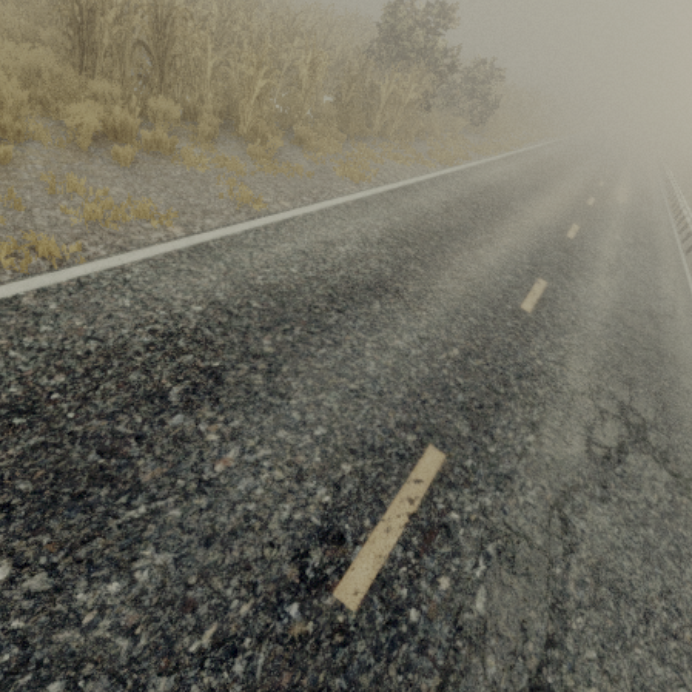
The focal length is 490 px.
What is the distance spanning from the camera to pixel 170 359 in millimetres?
4104

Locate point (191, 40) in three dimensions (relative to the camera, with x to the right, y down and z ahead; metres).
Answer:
(-2.87, -5.68, 9.80)

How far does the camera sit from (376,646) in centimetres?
276

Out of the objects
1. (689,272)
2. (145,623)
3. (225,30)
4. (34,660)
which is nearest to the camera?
(34,660)

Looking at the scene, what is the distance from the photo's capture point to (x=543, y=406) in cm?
558

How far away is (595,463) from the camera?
16.7ft

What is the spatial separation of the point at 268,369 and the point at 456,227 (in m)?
6.48

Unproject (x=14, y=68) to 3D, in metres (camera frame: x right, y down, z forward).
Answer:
(-4.85, -4.04, 7.74)

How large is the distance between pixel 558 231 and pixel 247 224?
8722mm

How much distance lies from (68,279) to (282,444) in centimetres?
254

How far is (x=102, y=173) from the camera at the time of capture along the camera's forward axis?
6712mm

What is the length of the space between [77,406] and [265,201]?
5239 millimetres

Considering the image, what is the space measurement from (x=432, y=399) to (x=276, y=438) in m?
1.79

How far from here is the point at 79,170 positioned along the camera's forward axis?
21.5ft

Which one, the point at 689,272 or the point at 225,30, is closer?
the point at 225,30

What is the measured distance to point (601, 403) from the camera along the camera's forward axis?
618 cm

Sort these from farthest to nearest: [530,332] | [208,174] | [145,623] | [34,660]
[208,174] → [530,332] → [145,623] → [34,660]

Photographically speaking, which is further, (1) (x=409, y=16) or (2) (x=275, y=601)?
(1) (x=409, y=16)

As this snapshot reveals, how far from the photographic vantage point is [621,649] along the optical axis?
337 centimetres

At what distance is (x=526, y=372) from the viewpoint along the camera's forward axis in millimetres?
6053

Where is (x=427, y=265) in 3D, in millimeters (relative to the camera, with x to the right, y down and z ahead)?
(1260, -1200, 7601)

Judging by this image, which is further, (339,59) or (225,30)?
(339,59)
